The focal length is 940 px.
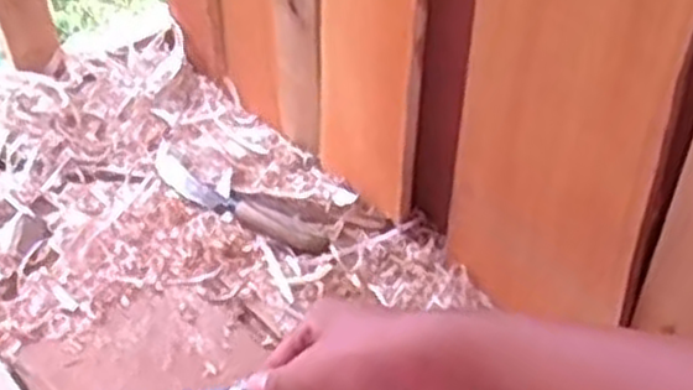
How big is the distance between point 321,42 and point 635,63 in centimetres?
33.1

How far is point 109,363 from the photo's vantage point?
75.8 cm

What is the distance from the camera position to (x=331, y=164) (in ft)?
2.922

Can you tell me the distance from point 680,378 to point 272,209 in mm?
466

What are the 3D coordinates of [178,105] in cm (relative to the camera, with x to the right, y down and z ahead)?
(-17.7, -9.4, 99.7)

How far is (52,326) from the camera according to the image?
2.580 feet

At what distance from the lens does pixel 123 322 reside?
0.790 m

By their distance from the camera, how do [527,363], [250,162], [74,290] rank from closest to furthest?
[527,363] → [74,290] → [250,162]

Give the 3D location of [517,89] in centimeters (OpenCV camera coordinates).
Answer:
(11.9, -7.3, 64.9)

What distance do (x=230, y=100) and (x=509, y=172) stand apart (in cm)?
39.2

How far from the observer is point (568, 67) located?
0.595 metres

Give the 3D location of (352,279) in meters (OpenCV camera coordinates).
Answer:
(0.005, 0.073, 0.812)

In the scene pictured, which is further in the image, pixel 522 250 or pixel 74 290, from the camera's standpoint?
pixel 74 290

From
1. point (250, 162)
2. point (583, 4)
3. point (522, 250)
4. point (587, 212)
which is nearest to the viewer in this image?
point (583, 4)

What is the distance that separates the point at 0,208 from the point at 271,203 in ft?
0.802

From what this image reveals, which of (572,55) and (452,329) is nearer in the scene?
(452,329)

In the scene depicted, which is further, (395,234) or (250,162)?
(250,162)

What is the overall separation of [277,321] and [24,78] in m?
0.390

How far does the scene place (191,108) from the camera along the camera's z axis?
988 millimetres

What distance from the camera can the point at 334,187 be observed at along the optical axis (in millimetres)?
884

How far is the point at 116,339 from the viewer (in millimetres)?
779

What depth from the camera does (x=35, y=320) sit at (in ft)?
2.583

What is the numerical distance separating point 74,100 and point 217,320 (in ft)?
0.996
